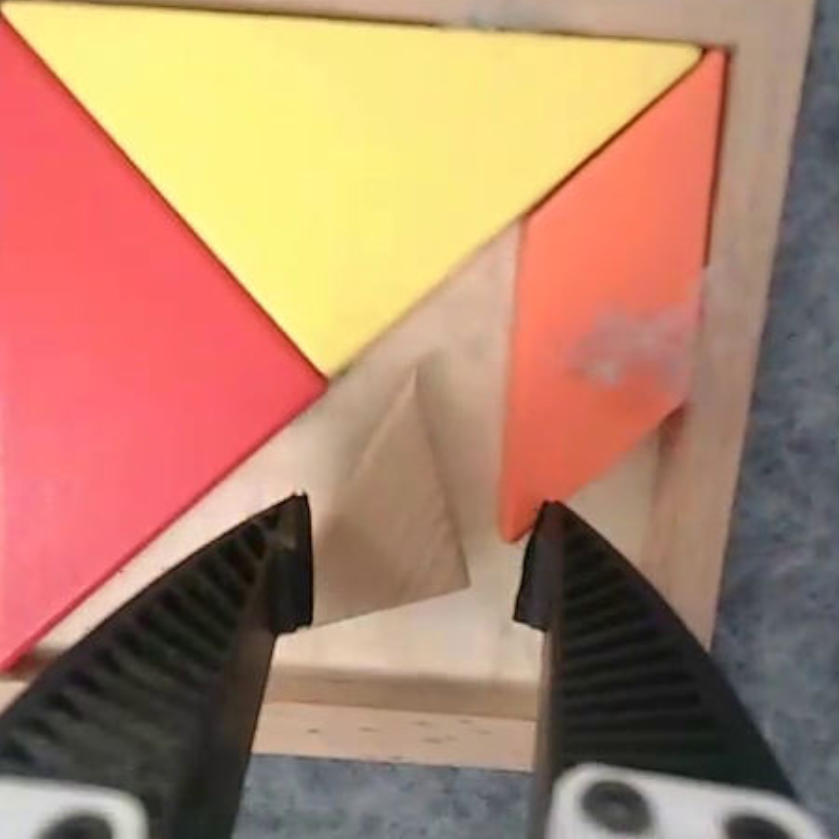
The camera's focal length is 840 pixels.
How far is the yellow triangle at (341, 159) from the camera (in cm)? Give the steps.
Real span ≈ 4.9 cm
Edges: (326, 375), (351, 22)
Span in pixels = √((351 - 326)² + (375 - 22)²) = 354 px
Distance from the camera = focal length × real span / span in pixels = 840 × 4.9 / 354 = 11.6 cm
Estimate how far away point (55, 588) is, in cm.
13.1
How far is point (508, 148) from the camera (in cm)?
11.8
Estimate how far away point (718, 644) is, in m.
0.14
